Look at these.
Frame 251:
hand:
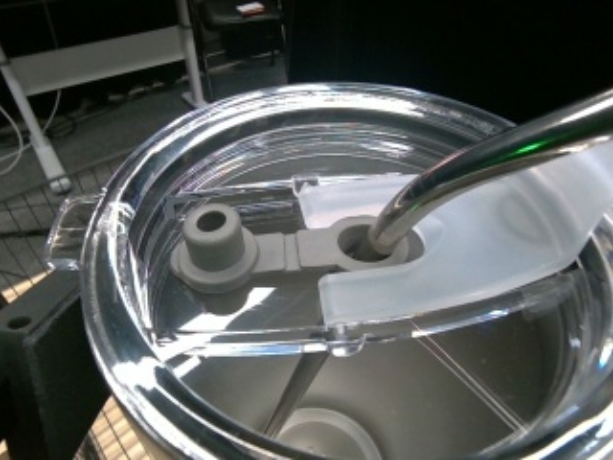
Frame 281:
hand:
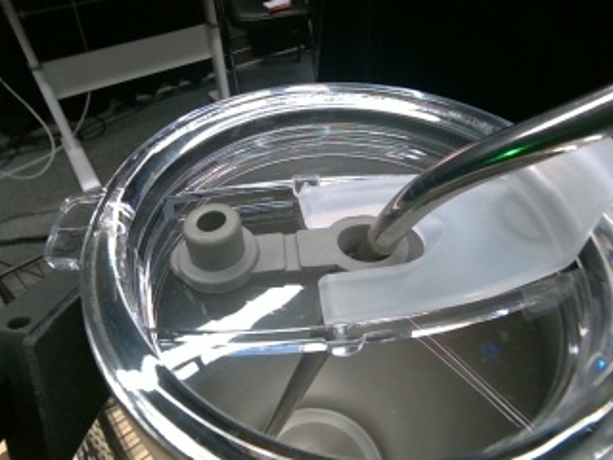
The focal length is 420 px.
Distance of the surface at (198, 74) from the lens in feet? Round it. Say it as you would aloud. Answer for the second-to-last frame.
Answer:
Six feet
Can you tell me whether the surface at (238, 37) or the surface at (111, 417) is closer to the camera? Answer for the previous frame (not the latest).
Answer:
The surface at (111, 417)
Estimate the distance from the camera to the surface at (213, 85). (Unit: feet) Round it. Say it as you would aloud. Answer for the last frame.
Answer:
Eight feet
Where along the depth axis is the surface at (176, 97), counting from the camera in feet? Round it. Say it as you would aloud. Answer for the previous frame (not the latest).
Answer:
Seven feet
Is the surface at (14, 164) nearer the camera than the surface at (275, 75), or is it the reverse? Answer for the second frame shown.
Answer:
The surface at (14, 164)
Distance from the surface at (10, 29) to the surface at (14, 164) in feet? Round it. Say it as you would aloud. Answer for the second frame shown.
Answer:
Two feet
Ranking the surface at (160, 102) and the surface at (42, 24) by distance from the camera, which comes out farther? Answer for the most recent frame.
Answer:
The surface at (160, 102)
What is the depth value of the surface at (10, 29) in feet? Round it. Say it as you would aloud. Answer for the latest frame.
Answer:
Five feet
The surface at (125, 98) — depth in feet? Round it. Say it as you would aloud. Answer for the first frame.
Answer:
Seven feet
